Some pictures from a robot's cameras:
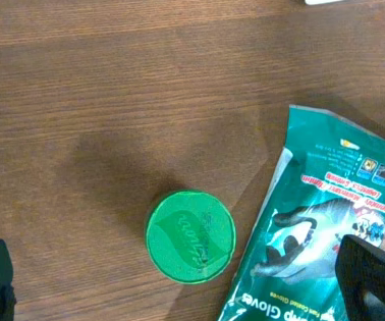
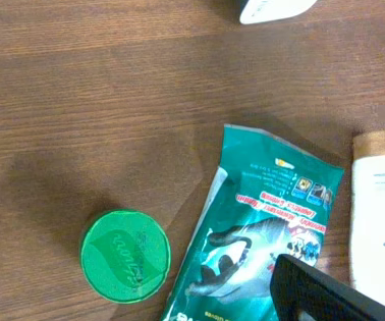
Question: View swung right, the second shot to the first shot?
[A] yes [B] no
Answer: [B]

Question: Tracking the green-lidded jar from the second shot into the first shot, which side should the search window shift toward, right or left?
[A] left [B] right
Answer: [B]

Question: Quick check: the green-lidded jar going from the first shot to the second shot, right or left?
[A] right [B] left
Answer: [B]

